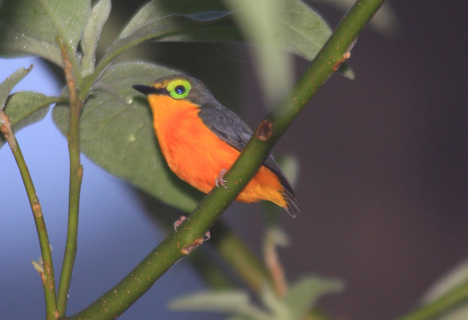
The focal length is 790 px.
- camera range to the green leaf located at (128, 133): 36 centimetres
